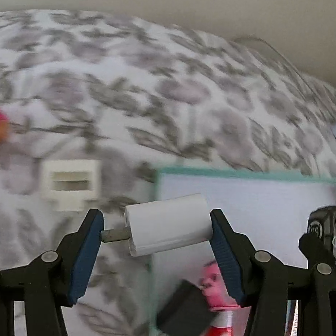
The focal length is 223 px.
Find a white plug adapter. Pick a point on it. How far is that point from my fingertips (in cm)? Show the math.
Where the fingertips would meet: pixel (153, 215), depth ≈ 13.1 cm
White plug adapter: pixel (168, 230), depth ≈ 10.5 cm
Forward = object depth - fingertip depth = 10.5 - 13.1 = -2.6 cm
Right of the fingertips ≈ 0.7 cm
Down from the fingertips ≈ 0.1 cm
Distance = sqrt(forward^2 + right^2 + down^2) = sqrt((-2.6)^2 + 0.7^2 + 0.1^2) = 2.7 cm
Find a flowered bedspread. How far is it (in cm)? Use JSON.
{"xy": [81, 89], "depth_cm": 25.1}
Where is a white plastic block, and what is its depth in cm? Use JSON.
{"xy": [70, 182], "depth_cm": 18.5}
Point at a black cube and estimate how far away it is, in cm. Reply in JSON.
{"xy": [185, 316], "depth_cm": 14.8}
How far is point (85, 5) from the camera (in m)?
0.330
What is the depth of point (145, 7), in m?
0.335
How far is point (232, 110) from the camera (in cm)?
27.7
